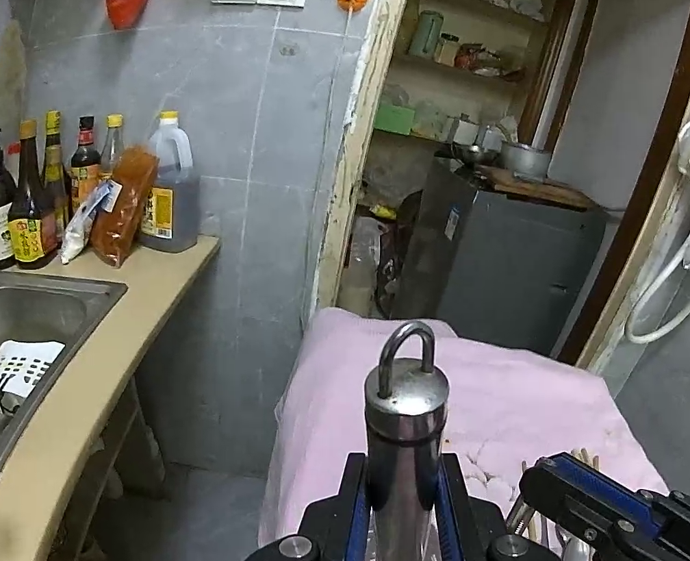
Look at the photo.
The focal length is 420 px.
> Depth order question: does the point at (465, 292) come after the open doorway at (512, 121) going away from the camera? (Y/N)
N
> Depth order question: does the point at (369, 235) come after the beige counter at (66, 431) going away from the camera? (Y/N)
Y
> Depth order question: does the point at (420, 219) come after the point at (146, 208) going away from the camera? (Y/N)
Y
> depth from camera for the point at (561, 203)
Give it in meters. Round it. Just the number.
1.2
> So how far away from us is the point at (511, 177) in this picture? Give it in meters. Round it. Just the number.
1.2
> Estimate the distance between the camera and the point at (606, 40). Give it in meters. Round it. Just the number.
1.3
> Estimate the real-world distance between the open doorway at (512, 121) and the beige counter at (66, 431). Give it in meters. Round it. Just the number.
2.0
